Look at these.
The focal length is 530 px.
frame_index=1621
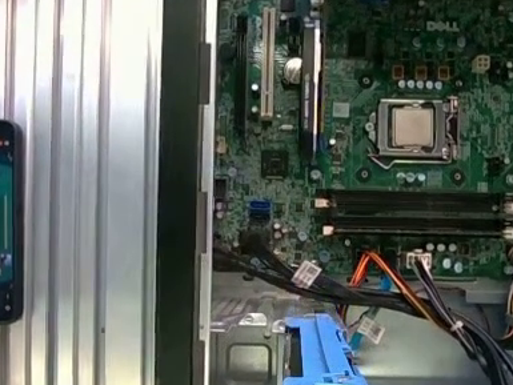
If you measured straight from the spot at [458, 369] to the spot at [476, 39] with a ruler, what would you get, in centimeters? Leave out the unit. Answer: 27.0
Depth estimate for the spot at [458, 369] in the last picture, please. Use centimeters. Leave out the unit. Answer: 41.6
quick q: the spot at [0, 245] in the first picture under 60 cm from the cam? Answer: yes
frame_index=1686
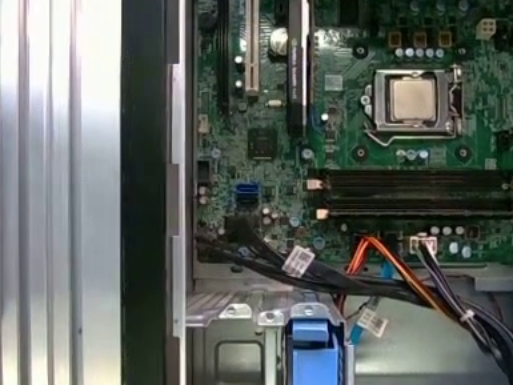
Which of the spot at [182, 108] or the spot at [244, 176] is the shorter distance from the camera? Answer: spot at [182, 108]
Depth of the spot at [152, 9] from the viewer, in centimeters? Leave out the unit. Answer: 23.6
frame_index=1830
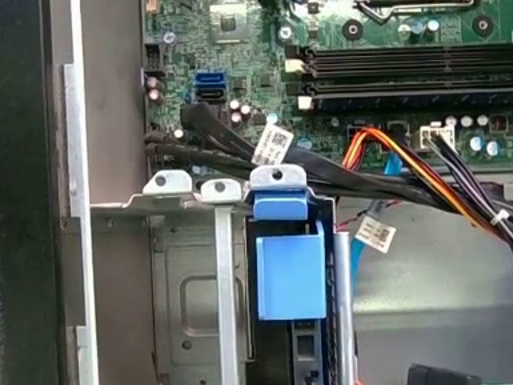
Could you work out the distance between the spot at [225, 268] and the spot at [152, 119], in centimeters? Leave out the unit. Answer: 16.5
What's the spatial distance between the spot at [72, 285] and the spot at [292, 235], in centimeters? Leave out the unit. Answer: 6.7
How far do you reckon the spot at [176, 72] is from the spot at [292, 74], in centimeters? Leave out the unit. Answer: 6.6
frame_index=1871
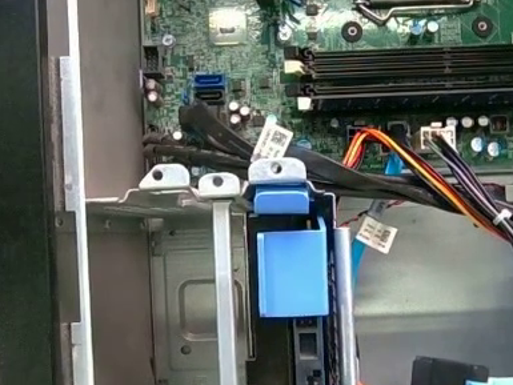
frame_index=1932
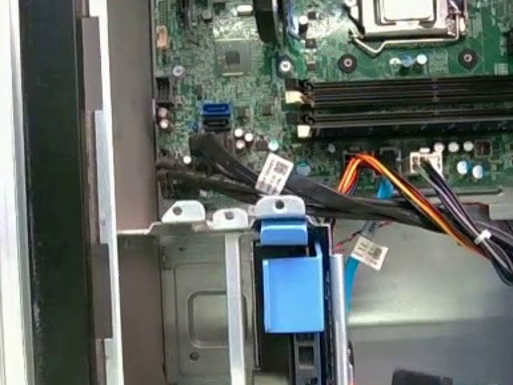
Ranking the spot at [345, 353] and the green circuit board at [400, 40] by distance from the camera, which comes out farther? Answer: green circuit board at [400, 40]
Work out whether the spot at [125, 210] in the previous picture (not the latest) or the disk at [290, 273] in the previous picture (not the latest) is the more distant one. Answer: spot at [125, 210] in the previous picture (not the latest)
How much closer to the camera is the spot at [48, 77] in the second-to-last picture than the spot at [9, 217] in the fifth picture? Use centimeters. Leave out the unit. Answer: 20.3
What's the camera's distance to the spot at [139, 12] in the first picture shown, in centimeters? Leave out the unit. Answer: 45.6
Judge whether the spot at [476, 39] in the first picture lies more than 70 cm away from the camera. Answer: no
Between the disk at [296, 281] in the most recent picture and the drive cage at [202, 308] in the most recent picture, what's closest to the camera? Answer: disk
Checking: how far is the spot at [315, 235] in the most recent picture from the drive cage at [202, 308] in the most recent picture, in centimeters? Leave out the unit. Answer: 16.7
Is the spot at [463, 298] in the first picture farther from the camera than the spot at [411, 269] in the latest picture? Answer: yes
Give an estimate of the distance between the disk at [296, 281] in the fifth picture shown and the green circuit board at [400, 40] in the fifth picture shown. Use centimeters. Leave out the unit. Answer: 20.4
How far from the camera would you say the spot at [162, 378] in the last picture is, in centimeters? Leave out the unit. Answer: 31.7
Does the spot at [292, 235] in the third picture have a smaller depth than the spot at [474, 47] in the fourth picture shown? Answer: yes
